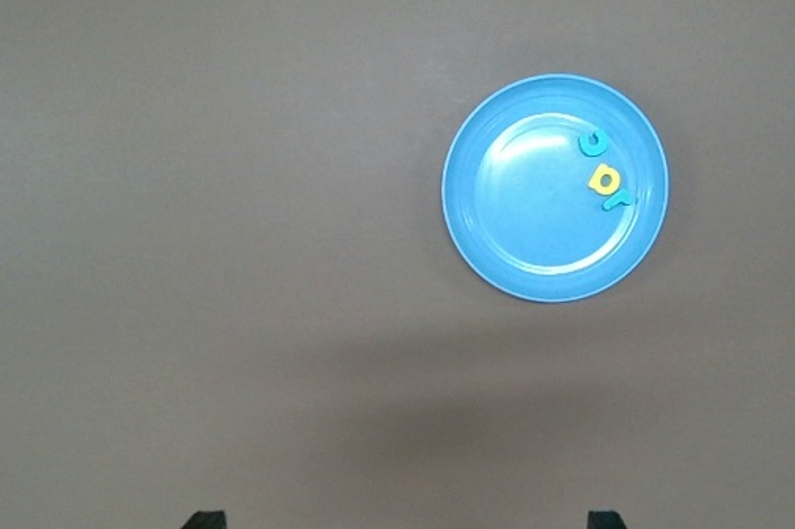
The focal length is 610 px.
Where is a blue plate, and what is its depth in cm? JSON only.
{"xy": [553, 228], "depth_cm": 55.5}
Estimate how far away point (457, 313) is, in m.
0.58
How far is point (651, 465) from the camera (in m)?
0.59
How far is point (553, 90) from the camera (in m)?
0.53
